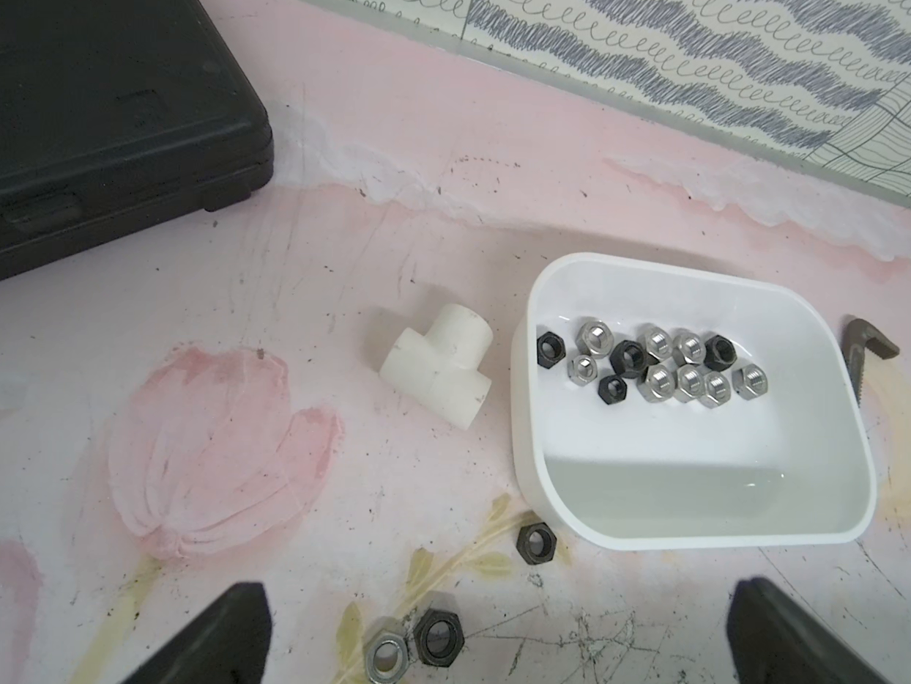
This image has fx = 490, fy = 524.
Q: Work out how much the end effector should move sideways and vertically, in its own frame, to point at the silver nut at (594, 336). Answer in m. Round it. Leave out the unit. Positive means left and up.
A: [-0.07, -0.08]
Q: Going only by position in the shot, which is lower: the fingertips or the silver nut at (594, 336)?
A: the fingertips
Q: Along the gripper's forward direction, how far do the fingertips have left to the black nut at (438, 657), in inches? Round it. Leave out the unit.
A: 4
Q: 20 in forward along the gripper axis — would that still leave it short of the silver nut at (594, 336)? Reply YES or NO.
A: NO
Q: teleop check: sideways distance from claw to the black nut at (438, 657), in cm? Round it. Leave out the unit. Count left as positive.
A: 3
